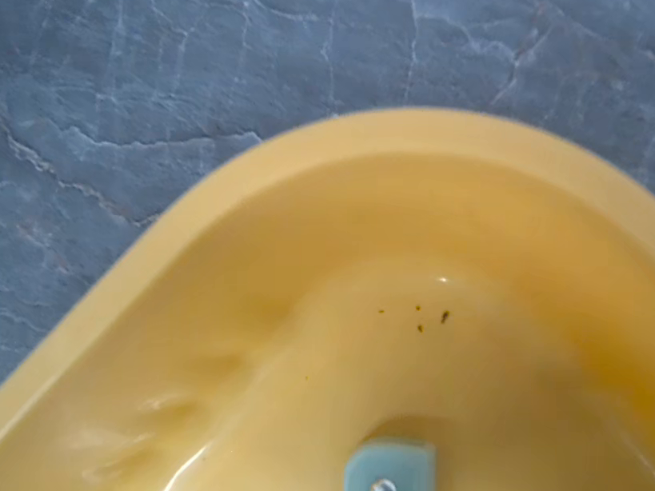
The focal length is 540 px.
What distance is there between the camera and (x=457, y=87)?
0.485ft

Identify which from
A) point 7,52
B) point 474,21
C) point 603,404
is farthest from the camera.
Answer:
point 7,52

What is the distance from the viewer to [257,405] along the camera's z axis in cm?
13.6

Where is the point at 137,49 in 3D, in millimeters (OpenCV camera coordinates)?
(-52, -50, 165)

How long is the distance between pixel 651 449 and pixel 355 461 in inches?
2.84

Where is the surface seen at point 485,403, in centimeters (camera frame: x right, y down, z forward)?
(3.9, 3.6, 12.6)

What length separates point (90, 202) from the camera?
0.162 metres

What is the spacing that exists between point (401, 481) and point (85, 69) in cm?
13.6

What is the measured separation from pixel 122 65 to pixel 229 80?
0.031m

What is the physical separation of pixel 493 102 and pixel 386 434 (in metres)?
0.086

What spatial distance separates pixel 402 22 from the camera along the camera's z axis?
0.153 m

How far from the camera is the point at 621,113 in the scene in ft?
0.456

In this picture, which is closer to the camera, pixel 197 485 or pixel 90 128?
pixel 197 485

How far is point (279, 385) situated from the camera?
136mm

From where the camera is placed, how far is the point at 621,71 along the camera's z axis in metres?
0.141

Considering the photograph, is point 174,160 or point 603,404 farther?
point 174,160

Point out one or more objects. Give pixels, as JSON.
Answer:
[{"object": "storage box", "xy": [384, 129]}]

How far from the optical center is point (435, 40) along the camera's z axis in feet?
0.494
